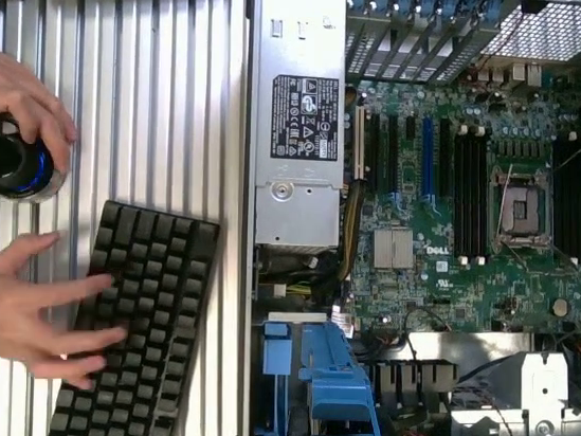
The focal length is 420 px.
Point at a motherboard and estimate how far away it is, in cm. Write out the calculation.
Position in the image: (473, 242)
Edge pixels: (470, 83), (470, 331)
Span in the image = 331 − 83 = 248 px
Physical span ≈ 29.1 cm
Depth = focal length × physical span ÷ span in the image = 420 × 29.1 ÷ 248 = 49.3 cm
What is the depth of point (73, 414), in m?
0.425
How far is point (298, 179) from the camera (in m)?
0.314
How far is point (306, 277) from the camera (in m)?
0.393
